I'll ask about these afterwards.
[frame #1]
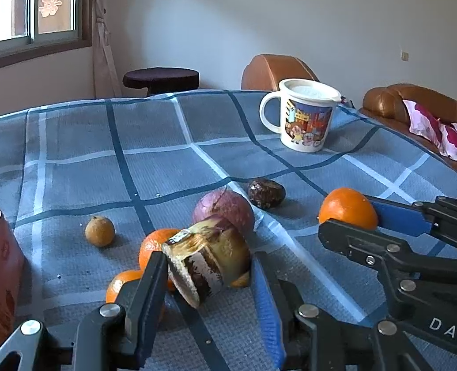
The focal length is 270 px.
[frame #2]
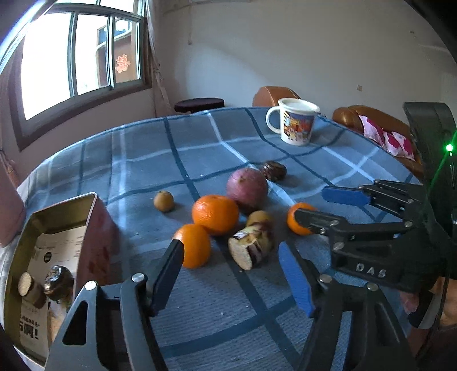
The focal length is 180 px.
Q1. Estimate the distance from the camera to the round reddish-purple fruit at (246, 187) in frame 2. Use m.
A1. ~0.181 metres

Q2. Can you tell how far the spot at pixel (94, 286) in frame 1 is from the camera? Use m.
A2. ~0.166 metres

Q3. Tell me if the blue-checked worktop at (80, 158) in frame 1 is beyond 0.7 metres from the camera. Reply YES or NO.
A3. NO

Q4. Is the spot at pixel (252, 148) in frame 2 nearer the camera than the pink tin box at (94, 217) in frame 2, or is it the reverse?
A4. the pink tin box at (94, 217) in frame 2

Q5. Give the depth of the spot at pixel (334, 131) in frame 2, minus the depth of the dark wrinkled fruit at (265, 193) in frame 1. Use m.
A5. 0.103 metres

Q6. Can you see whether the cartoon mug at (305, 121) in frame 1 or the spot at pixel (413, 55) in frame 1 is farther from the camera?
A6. the spot at pixel (413, 55) in frame 1

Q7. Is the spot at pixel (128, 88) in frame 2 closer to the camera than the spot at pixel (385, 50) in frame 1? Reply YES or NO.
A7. YES

